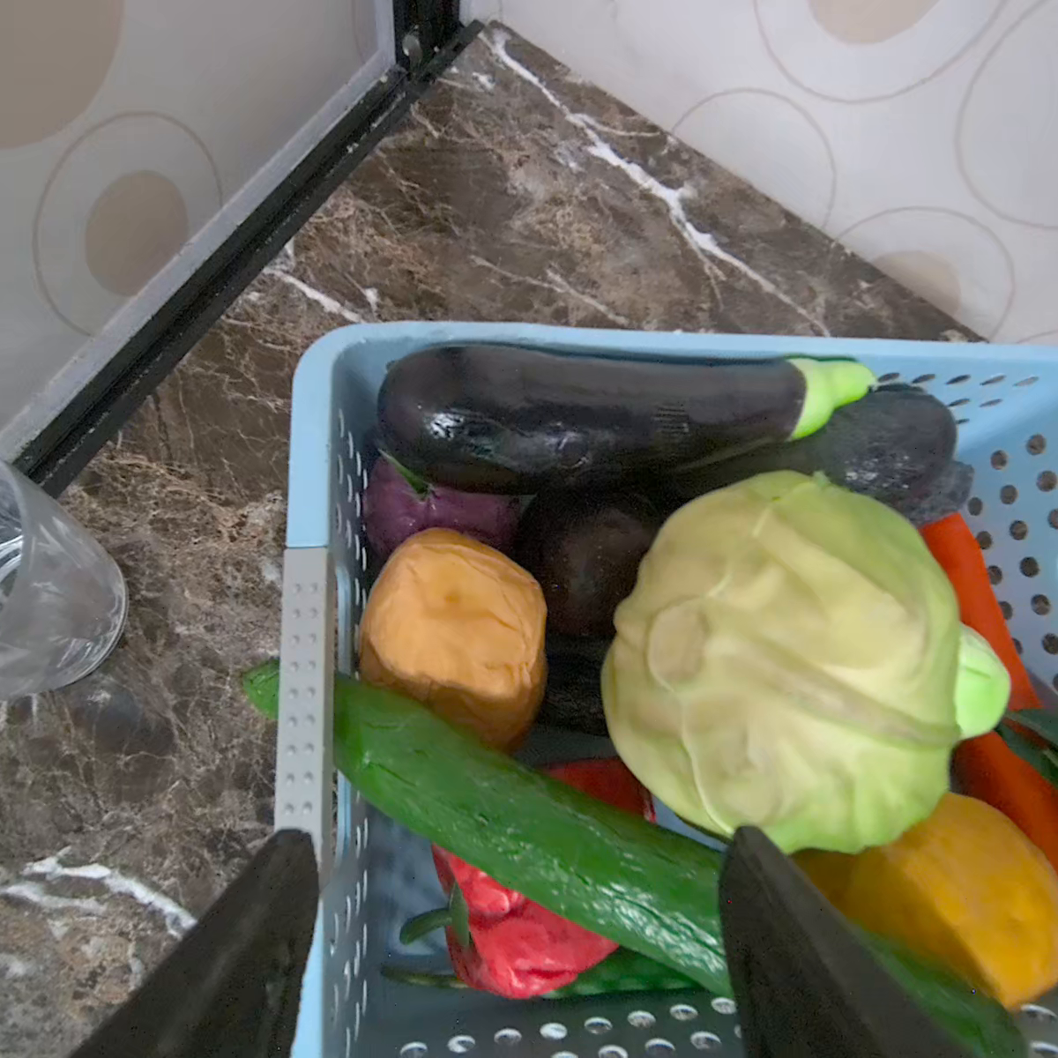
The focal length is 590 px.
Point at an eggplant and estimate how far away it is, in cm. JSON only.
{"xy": [591, 414], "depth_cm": 17.6}
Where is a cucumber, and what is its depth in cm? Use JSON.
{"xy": [502, 813], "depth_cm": 14.7}
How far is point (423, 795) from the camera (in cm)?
15.0
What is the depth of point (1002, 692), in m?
0.209
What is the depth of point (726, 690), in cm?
13.3
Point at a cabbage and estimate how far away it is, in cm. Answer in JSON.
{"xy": [784, 661], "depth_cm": 12.9}
